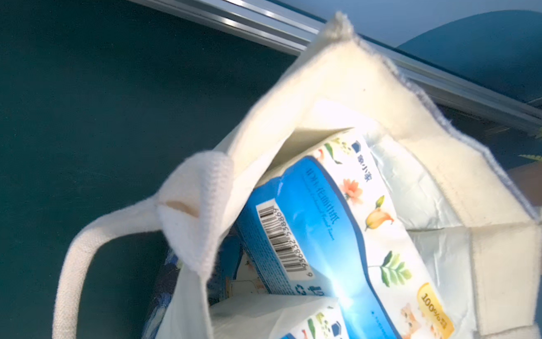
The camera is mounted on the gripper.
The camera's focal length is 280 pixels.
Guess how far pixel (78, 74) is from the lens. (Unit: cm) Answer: 29.9 cm
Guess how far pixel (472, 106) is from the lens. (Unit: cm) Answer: 59.4 cm
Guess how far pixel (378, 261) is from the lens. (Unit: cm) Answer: 15.4 cm
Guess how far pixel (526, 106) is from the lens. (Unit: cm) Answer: 66.0 cm
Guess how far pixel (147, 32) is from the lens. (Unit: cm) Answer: 35.2 cm
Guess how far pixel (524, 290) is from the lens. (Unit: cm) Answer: 21.1 cm
